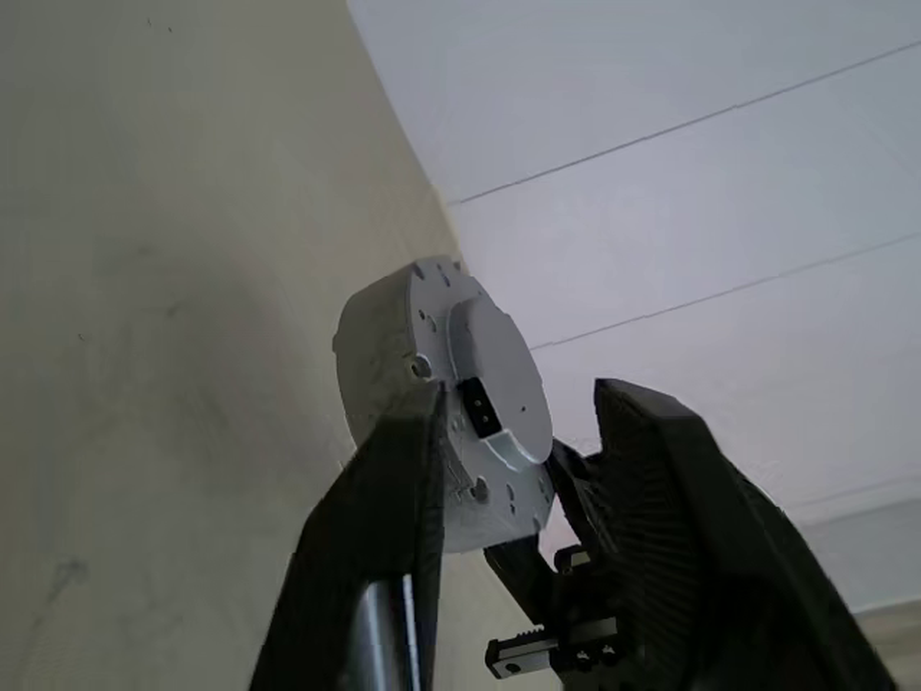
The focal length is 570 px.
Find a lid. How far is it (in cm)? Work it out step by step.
Location: (485, 399)
Edges: (383, 277), (514, 540)
Apparent span = √((514 − 383)² + (540 − 277)²) = 294 px
Real span ≈ 8.4 cm
Distance from the camera = focal length × real span ÷ apparent span = 570 × 8.4 ÷ 294 = 16.3 cm
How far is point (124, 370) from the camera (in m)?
0.181
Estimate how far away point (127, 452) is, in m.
0.170
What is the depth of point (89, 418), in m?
0.162
